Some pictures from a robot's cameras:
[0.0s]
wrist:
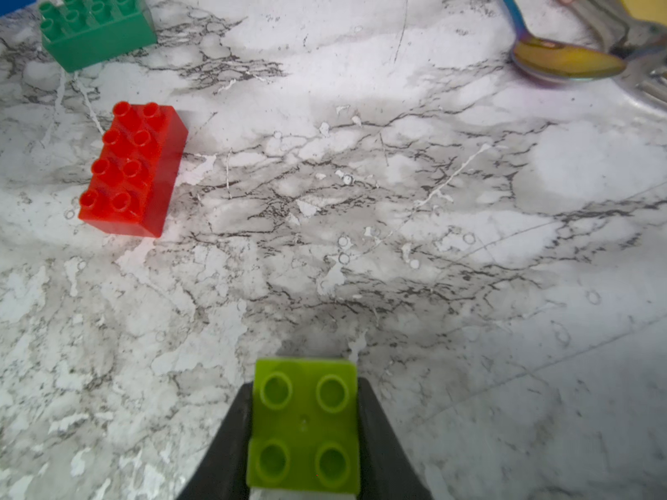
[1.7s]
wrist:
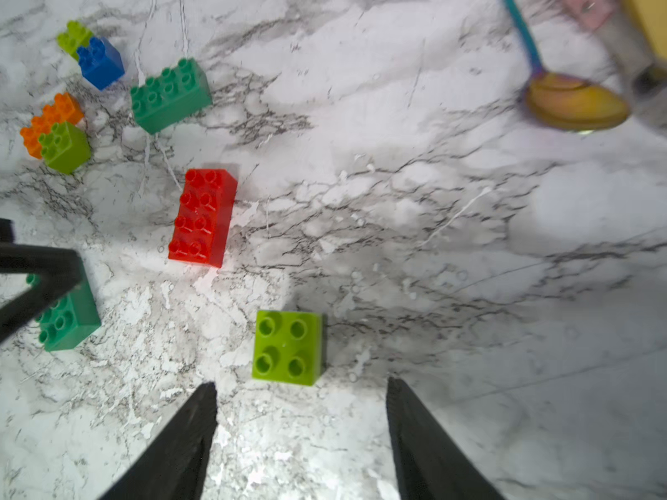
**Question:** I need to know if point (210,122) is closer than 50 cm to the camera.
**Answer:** yes

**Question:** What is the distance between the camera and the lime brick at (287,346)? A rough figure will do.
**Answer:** 14 cm.

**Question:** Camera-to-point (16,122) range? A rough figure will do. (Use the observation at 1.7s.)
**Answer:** 27 cm from the camera.

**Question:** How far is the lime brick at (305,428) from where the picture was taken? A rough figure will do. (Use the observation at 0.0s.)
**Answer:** It's 8 cm away.

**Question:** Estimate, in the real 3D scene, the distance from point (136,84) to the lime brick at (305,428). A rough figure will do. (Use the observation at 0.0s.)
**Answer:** Just about 19 cm.

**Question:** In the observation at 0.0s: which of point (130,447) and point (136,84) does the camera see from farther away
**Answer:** Point (136,84).

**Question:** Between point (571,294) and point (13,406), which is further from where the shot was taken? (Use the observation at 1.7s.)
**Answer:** It's point (13,406).

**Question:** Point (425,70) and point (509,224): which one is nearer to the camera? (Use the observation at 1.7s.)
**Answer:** Closer: point (509,224)

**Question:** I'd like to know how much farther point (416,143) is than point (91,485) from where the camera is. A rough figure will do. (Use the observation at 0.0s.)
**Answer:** About 5 cm.

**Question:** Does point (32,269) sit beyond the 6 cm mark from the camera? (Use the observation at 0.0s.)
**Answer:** yes

